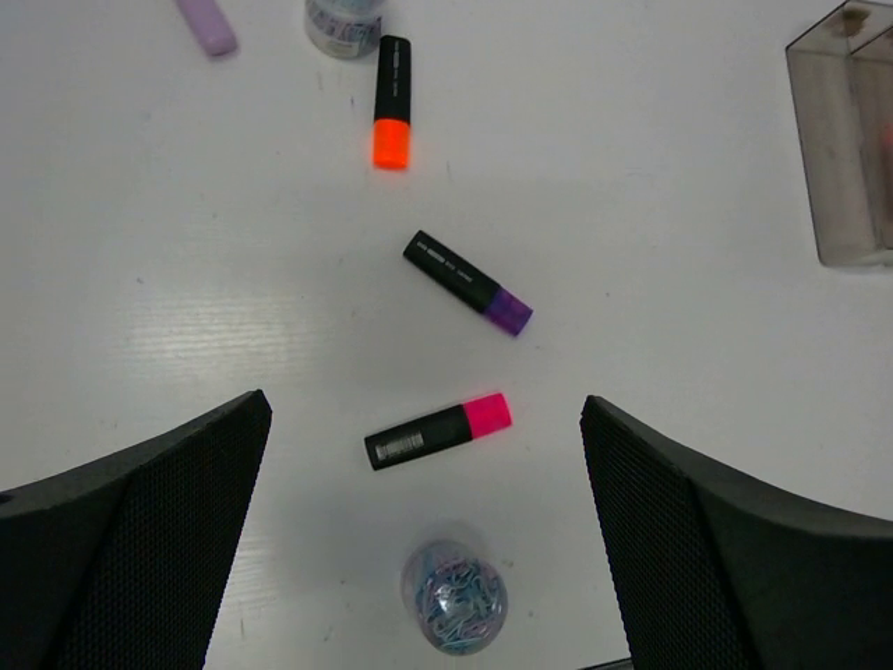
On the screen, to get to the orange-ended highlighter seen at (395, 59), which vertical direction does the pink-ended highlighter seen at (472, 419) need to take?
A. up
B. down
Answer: A
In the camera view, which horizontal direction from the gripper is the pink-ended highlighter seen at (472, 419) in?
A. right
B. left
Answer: A
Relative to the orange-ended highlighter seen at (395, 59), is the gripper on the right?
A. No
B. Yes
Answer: B
